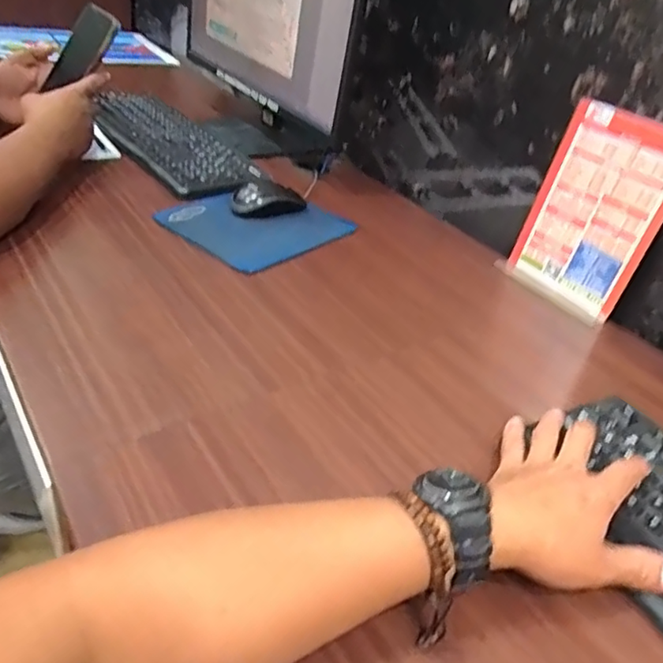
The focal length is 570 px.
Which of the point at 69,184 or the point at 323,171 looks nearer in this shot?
the point at 69,184

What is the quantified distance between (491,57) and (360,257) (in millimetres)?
321

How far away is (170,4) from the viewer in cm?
169.5

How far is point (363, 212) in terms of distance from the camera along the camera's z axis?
83.0 centimetres

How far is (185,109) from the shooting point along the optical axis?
1460mm

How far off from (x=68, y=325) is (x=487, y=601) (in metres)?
0.412

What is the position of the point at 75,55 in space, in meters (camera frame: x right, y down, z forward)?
(-0.370, -0.398, 0.824)

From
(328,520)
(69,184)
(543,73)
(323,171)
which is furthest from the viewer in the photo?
(323,171)

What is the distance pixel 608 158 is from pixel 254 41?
2.171 feet

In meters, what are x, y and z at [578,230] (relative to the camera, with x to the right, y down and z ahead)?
(0.298, -0.122, 0.689)

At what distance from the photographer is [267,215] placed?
2.431 ft

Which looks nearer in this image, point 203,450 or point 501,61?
point 203,450

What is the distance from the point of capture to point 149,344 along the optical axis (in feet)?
1.748

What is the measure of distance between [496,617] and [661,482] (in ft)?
0.605

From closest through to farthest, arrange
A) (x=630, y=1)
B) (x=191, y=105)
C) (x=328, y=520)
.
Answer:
(x=328, y=520) < (x=630, y=1) < (x=191, y=105)

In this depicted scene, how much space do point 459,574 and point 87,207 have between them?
60.9 centimetres

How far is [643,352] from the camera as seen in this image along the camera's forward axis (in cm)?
65.8

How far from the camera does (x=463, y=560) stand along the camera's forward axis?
1.028 ft

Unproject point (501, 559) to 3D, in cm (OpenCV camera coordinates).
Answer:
(9.6, 12.9, 32.1)

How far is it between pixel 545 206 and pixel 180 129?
1.937ft

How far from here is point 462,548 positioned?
313 millimetres

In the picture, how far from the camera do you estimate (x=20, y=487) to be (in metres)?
0.806

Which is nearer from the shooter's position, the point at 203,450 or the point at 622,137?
the point at 203,450
